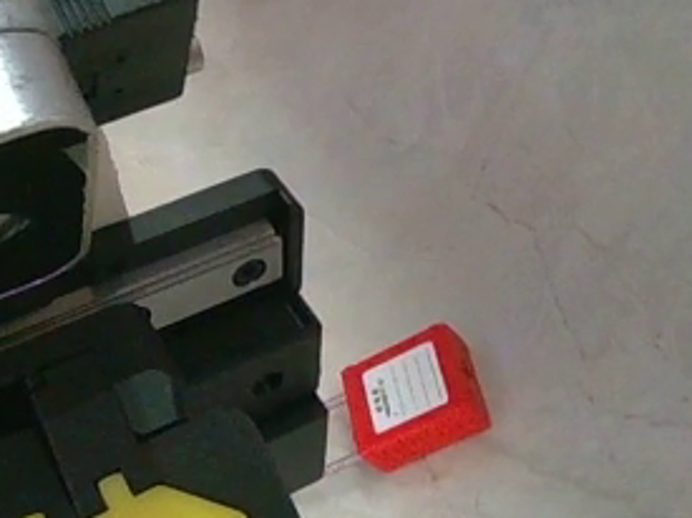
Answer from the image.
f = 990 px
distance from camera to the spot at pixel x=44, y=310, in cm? 14 centimeters
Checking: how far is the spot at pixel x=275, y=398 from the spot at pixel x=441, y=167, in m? 0.27 meters
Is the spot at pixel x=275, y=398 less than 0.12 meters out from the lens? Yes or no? No
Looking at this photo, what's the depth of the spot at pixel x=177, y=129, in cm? 56 centimeters
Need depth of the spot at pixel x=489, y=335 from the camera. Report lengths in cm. 38 centimeters
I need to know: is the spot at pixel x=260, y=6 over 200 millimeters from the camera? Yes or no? Yes
